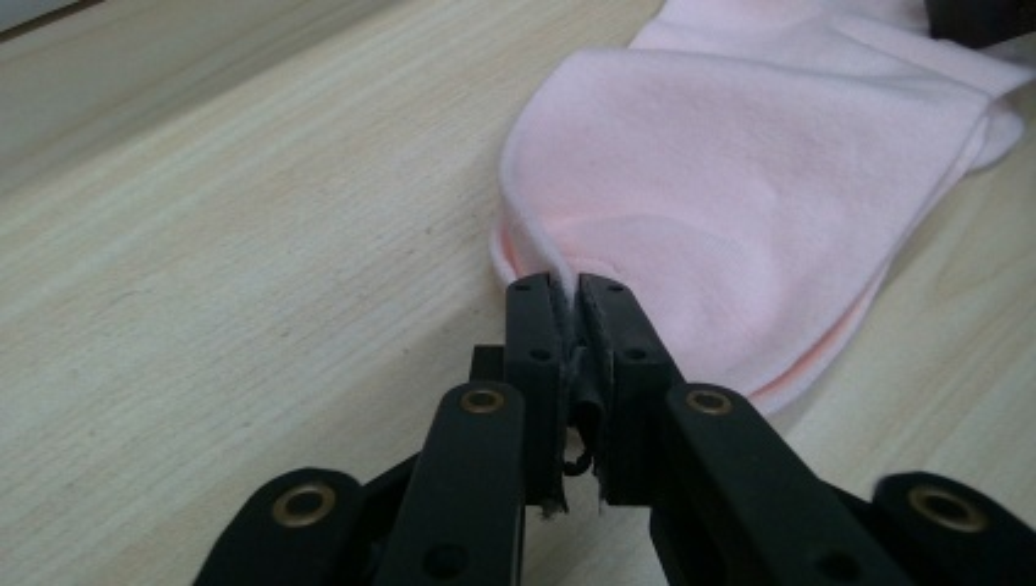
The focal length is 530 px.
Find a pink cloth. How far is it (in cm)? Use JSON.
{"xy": [736, 155], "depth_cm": 12.7}
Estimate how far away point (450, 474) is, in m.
0.06
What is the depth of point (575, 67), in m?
0.13
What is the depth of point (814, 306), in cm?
11.3
